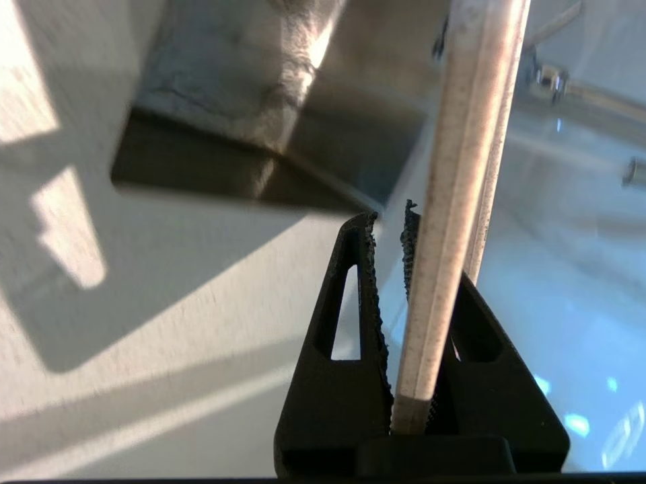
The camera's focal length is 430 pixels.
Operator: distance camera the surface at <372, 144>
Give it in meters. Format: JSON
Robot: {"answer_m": 0.617}
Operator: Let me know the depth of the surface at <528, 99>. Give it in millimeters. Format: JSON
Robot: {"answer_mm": 578}
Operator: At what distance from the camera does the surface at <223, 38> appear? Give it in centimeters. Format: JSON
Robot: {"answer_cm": 51.3}
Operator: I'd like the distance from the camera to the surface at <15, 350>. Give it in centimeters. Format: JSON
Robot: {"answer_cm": 25.9}
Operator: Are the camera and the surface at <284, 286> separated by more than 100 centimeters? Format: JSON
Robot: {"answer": false}
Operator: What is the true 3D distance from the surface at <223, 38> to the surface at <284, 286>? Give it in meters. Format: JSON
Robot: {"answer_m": 0.298}
